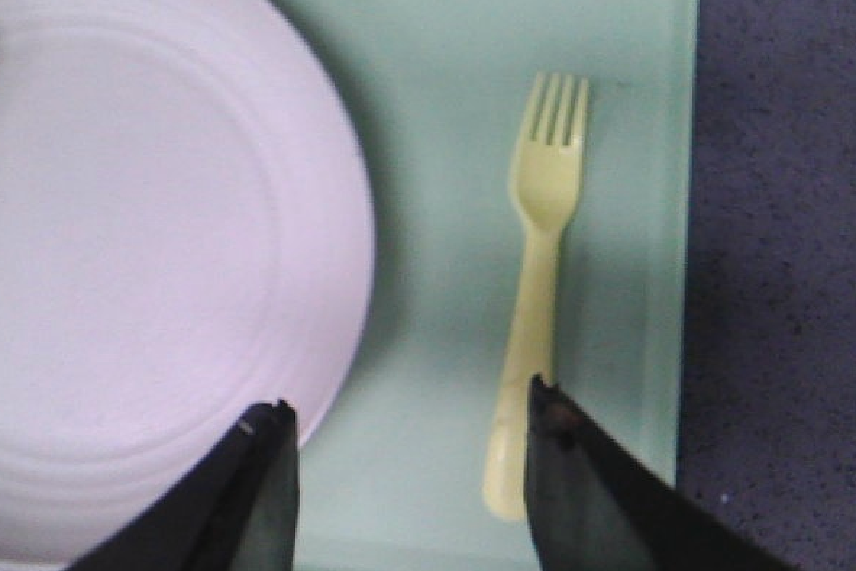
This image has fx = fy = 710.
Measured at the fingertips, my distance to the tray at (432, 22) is 19.1 cm.
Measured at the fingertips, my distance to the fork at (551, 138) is 17.2 cm.
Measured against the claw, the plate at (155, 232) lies left.
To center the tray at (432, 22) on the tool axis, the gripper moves 1.0 cm right and 5.9 cm up.
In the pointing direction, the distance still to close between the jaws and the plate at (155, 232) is 15.1 cm.
